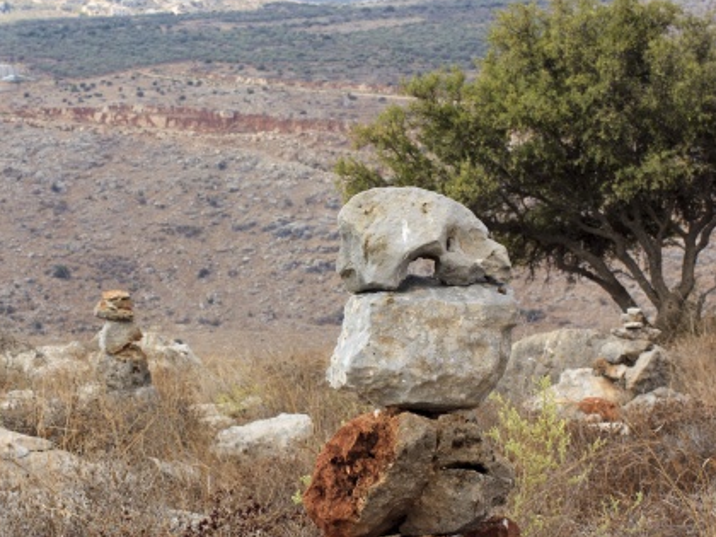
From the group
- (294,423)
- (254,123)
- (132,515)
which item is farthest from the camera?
(254,123)

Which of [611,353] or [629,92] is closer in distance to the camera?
[611,353]

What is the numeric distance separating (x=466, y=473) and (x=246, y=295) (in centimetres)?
2822

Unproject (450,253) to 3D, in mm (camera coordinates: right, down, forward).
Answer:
(300, -51, 3506)

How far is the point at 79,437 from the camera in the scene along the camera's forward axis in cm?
808

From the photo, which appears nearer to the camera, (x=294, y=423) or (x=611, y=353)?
(x=294, y=423)

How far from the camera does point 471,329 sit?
11.3ft

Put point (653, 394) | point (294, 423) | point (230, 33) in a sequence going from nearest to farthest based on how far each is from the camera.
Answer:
point (294, 423)
point (653, 394)
point (230, 33)

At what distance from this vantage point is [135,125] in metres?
46.2

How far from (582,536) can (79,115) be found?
4691cm

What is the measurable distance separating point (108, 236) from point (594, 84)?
25.2m

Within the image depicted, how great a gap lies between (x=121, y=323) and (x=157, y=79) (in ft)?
169

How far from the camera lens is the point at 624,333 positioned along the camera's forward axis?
11.1 metres

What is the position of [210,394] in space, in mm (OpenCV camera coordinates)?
(-1495, 1276, 10714)

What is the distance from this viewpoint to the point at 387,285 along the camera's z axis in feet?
11.4

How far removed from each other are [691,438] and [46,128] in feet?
138

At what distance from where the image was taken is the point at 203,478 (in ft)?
21.3

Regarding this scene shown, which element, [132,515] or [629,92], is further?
[629,92]

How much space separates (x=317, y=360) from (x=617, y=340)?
3.33 m

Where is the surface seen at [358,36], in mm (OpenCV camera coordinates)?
(39, -15777, 72121)

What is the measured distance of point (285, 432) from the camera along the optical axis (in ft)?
25.7

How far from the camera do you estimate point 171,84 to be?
56.8 m

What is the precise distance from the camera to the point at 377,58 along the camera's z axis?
6243 cm
